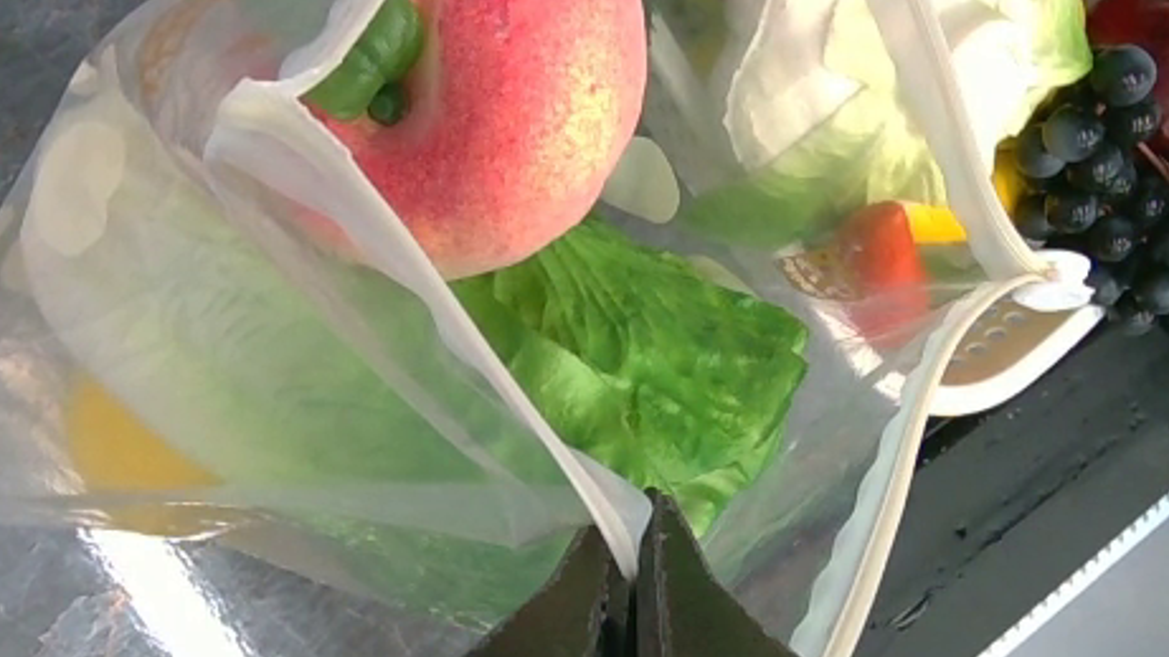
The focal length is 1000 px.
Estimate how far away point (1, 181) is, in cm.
29.8
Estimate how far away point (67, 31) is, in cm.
30.0
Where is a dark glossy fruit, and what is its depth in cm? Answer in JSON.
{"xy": [1124, 69], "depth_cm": 30.9}
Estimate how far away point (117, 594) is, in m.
0.329
